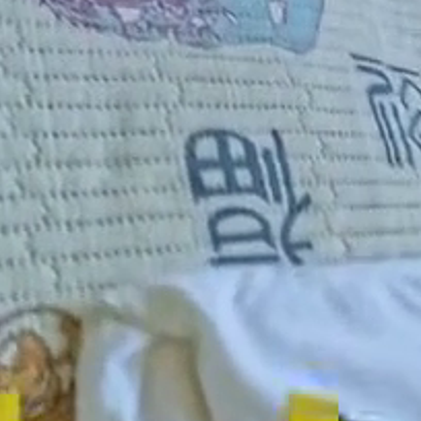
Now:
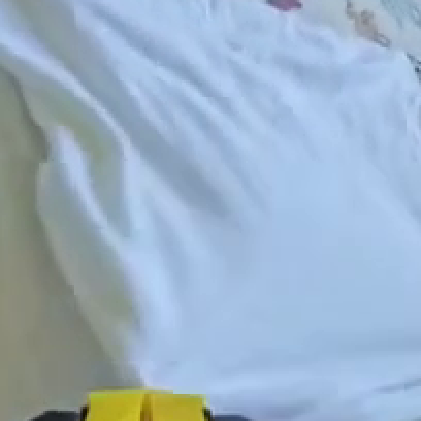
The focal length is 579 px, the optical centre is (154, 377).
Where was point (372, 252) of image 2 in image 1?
out of view
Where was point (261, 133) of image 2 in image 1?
out of view
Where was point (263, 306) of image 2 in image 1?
out of view
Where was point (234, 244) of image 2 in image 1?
out of view
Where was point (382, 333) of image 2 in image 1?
out of view
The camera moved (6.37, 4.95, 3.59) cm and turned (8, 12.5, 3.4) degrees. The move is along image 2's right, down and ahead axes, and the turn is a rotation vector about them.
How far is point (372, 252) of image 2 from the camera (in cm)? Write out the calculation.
Match in image 1: out of view, so can't triangulate
Estimated depth: about 44.9 cm
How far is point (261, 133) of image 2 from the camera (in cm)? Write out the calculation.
Match in image 1: out of view, so can't triangulate
Estimated depth: about 41.8 cm
